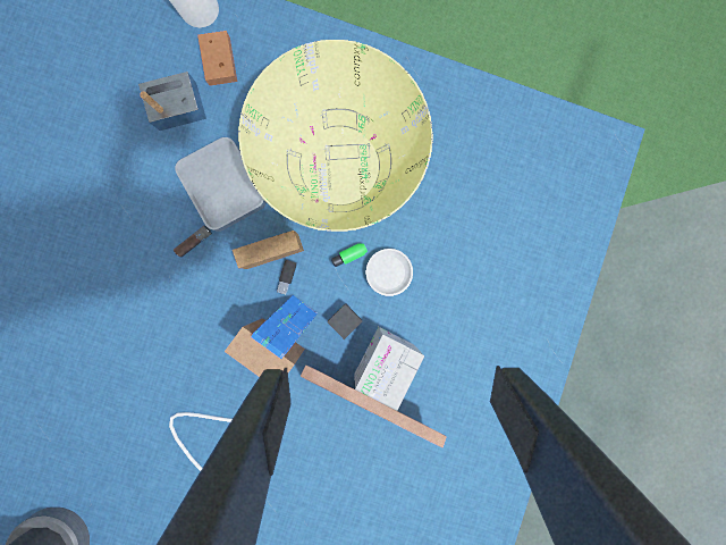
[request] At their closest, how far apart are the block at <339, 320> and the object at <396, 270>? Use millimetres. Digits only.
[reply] 39
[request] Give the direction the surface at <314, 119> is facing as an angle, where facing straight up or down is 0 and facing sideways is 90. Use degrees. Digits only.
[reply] 54
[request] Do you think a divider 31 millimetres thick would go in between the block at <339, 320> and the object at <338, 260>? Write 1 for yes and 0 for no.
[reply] 1
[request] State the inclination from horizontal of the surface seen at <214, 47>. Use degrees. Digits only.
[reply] 2
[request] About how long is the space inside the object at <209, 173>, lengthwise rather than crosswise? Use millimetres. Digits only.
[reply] 97
